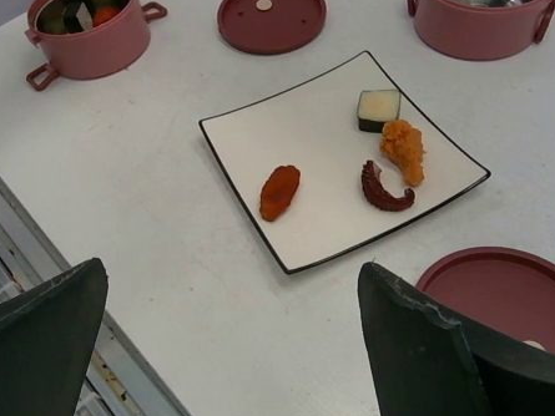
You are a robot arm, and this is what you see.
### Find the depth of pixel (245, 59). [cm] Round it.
About 62 cm from the camera.

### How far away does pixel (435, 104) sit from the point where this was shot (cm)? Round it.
Approximately 55 cm.

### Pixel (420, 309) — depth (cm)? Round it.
The camera is 10 cm from pixel (420, 309).

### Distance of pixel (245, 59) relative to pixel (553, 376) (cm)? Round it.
Roughly 60 cm in a straight line.

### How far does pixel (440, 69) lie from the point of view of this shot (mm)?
About 581 mm from the camera.

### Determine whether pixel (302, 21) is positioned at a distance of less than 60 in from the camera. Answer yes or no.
yes

